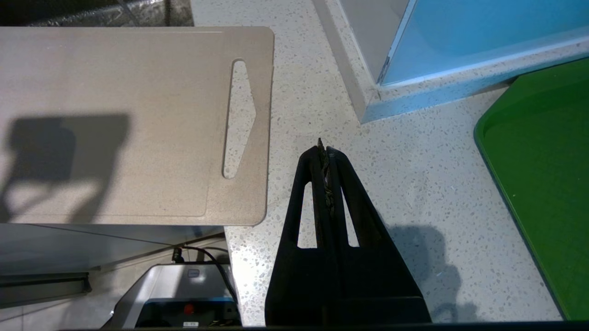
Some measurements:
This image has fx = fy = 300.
Please report the distance between the lens and the green tray. Not visible? Then just say "N/A".
Answer:
12.2 inches from the camera.
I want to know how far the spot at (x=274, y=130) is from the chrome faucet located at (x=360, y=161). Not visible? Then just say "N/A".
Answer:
N/A
Tell me the distance from the camera to the spot at (x=473, y=306).
Answer:
Approximately 10.5 inches.
